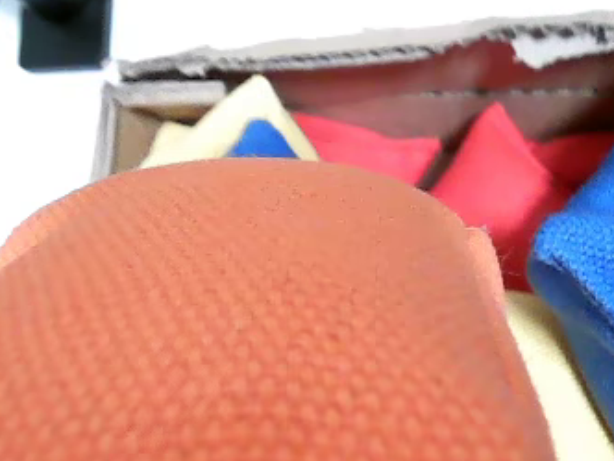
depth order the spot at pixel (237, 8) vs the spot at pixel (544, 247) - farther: spot at pixel (237, 8)
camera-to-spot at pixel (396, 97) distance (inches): 5.9
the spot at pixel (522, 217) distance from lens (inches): 5.3
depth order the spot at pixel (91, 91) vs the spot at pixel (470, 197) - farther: spot at pixel (91, 91)
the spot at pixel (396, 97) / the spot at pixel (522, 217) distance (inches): 1.6
